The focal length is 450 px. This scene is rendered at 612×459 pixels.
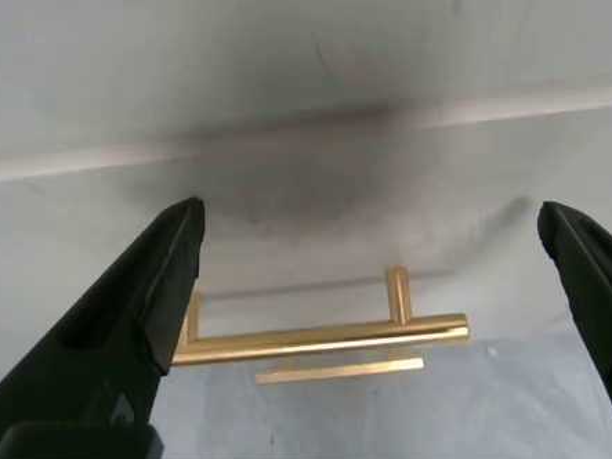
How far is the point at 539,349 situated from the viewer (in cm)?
59.2

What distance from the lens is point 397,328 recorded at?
0.198 metres

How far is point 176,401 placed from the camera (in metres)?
0.668

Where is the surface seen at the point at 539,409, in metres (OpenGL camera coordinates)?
(0.302, -0.234, -0.567)

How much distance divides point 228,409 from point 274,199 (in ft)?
1.840

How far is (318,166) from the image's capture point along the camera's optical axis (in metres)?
0.146

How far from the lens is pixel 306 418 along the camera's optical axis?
622mm

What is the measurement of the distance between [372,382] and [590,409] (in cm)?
28.2

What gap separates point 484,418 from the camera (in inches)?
22.69

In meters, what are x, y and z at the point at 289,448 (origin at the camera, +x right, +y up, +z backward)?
(-0.022, -0.291, -0.608)

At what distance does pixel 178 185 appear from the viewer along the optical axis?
15.1cm

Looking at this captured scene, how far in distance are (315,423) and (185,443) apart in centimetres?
18.4

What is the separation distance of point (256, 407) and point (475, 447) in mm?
297

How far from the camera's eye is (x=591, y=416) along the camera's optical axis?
0.553 metres

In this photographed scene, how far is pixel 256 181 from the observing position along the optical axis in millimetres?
152

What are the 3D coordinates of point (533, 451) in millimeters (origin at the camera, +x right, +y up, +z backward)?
(287, -280, -553)

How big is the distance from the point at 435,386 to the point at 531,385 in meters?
0.124

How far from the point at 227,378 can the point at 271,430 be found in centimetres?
9.7
